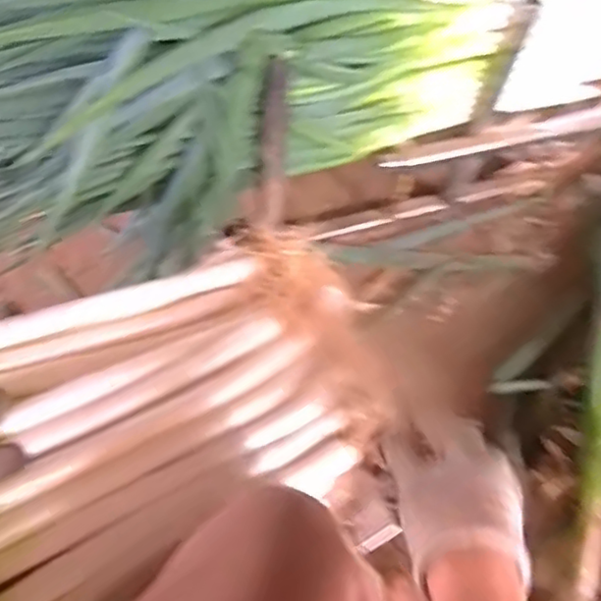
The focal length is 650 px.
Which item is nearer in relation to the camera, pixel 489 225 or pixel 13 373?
pixel 13 373

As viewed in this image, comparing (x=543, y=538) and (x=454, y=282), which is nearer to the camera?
(x=543, y=538)

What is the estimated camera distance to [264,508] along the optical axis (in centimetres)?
42.8

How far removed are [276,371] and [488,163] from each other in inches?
25.59

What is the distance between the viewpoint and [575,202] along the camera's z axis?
1.056m

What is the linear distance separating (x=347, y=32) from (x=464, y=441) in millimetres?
427

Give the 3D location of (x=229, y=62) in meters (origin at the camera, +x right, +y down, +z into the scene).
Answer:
(-0.069, -0.233, 0.614)

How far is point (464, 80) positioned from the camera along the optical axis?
0.817 m

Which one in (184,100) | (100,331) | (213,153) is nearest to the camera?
(100,331)

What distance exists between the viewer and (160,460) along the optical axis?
0.521 metres

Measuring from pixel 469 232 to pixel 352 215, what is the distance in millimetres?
182

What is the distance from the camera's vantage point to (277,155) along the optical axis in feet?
2.552

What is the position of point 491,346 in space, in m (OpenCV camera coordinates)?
(0.267, 0.061, 0.968)

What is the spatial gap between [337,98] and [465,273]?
15.30 inches

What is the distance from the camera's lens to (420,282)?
101.9 centimetres

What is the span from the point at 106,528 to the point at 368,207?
2.285 feet

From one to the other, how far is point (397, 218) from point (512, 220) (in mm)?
177

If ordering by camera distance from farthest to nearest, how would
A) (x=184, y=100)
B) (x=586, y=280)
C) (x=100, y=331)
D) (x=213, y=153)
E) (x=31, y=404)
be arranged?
(x=586, y=280)
(x=213, y=153)
(x=184, y=100)
(x=100, y=331)
(x=31, y=404)

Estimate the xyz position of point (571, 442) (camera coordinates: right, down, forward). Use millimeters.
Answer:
(323, 167, 849)

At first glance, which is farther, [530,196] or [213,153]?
[530,196]

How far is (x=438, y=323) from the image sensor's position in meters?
0.986

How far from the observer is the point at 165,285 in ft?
2.012

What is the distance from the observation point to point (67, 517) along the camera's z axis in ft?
1.575
